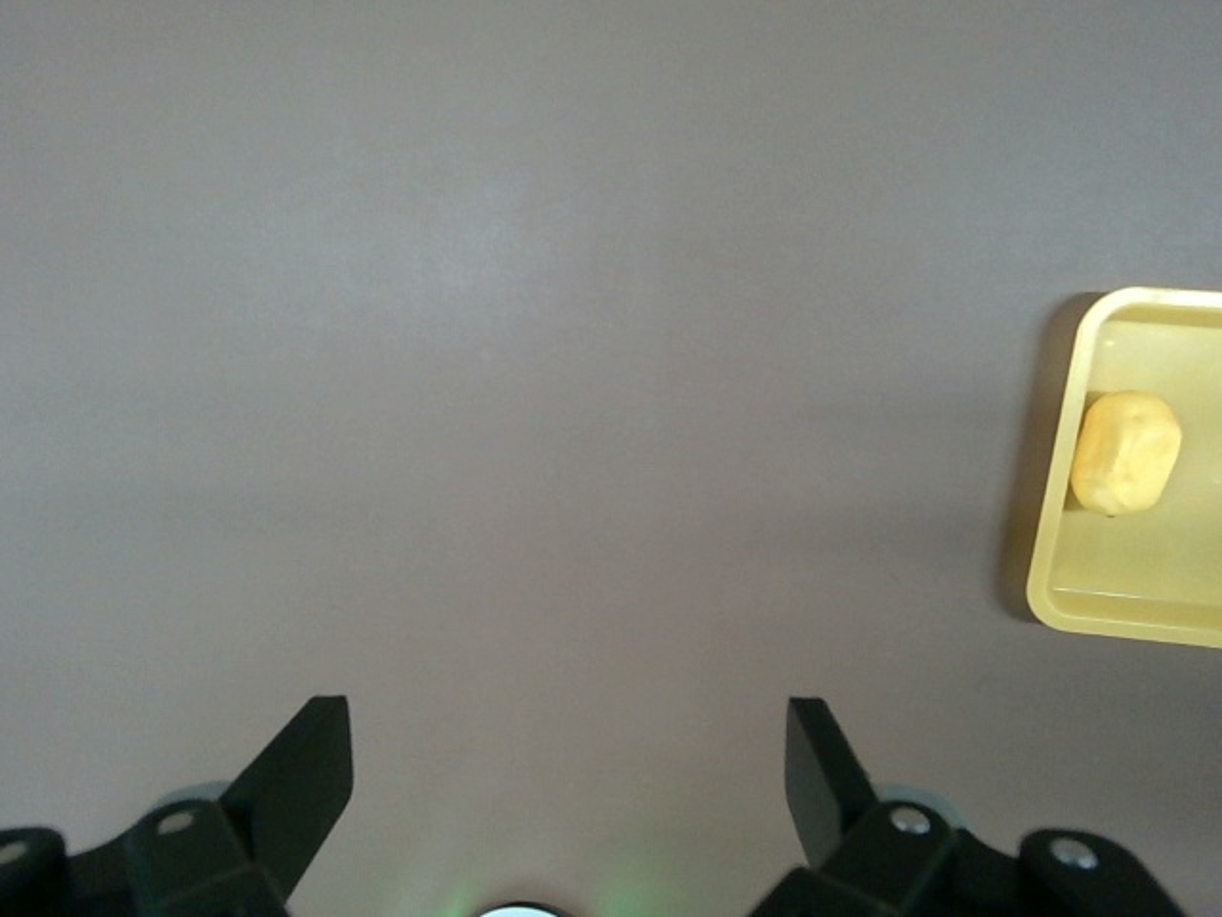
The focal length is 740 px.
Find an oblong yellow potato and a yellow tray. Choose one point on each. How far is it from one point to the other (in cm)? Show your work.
Oblong yellow potato: at (1131, 438), depth ≈ 51.8 cm
Yellow tray: at (1138, 574), depth ≈ 57.8 cm
Gap in the image plane ≈ 11.5 cm
Depth gap = 57.8 - 51.8 = 6.0 cm
Total distance = sqrt(gap in the image plane^2 + depth gap^2) = sqrt(11.5^2 + 6.0^2) = 13.0 cm
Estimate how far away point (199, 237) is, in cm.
61.9
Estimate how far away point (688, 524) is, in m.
0.614
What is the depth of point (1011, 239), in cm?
54.1
